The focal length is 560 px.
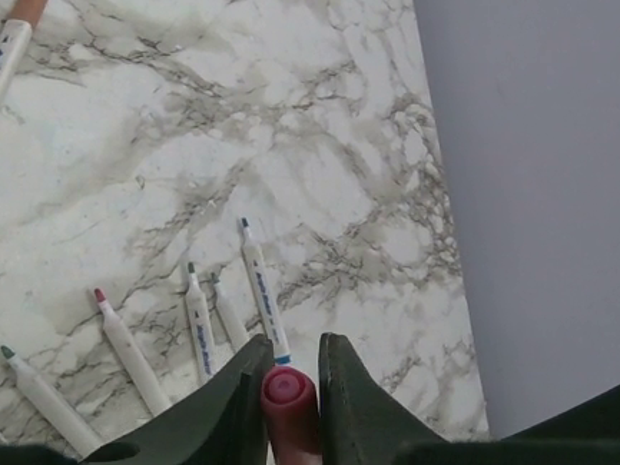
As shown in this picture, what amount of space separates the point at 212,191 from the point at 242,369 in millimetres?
292

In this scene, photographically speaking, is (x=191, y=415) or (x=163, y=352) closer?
(x=191, y=415)

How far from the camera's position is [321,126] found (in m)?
0.51

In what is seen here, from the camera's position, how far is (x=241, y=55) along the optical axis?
43.9 cm

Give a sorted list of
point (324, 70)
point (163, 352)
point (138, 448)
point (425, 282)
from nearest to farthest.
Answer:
point (138, 448)
point (163, 352)
point (324, 70)
point (425, 282)

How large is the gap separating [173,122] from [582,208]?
497 mm

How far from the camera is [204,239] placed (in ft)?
1.25

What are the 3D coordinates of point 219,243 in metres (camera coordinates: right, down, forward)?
(-0.062, 0.008, 0.392)

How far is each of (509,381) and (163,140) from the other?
1.855 ft

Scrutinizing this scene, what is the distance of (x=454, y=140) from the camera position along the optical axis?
0.73 m

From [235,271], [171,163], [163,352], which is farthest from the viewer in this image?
[235,271]

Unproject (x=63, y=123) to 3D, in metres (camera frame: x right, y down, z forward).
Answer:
(-0.134, -0.059, 0.313)

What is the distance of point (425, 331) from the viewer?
0.61 metres

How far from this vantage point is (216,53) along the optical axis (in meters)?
0.42

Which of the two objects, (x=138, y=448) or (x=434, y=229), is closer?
(x=138, y=448)

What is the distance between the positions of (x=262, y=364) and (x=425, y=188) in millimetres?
570

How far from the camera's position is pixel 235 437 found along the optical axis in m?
0.08

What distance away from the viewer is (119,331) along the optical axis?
1.012 feet

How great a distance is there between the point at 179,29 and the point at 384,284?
29.9cm

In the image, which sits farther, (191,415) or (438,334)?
(438,334)

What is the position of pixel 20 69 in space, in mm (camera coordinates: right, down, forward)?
(-150, -84, 300)

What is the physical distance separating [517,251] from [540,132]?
0.480 feet

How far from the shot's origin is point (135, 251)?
33.7 cm
